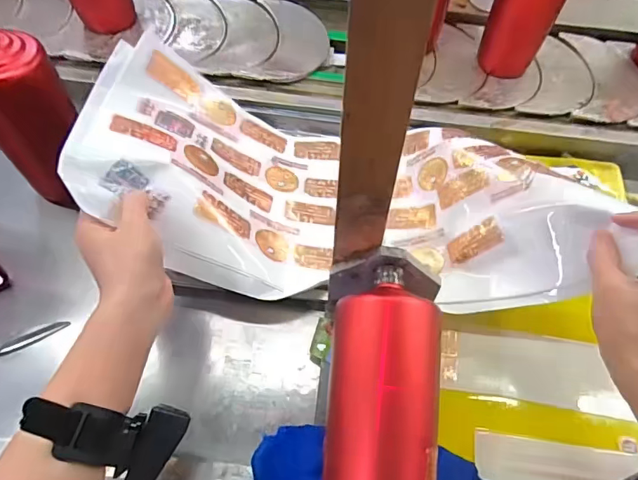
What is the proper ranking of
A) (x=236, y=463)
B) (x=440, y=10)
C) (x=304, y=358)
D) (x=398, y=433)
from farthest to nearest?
(x=440, y=10)
(x=304, y=358)
(x=236, y=463)
(x=398, y=433)

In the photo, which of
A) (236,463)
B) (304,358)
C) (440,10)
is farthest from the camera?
(440,10)

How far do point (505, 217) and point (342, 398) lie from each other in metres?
0.252

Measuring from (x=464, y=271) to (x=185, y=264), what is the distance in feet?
0.922

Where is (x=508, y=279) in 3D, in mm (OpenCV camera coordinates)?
(194, 40, 454)

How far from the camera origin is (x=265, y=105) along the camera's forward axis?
59.9cm

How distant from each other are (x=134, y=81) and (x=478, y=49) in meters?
0.481

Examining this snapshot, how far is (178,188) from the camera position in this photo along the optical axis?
0.451 m

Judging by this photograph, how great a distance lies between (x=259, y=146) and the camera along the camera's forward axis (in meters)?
0.569

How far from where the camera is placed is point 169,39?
698mm

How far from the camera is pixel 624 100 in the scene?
63.3 centimetres

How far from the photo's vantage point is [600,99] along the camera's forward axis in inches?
24.86

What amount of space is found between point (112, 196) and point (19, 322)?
0.179 metres

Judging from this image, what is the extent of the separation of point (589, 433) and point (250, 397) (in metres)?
0.325

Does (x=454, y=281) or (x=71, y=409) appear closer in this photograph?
(x=71, y=409)

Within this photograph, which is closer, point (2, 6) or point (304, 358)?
point (304, 358)

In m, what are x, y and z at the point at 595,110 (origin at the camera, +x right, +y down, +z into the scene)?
(0.383, -0.179, 0.620)

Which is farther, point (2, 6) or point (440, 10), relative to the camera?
point (2, 6)

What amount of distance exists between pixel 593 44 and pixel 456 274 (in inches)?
18.95

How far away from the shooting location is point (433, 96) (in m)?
0.626

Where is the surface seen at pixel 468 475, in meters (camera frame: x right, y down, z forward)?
(0.125, 0.197, 0.366)

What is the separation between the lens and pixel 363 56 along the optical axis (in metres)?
0.239

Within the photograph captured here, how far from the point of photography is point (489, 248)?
1.509 ft
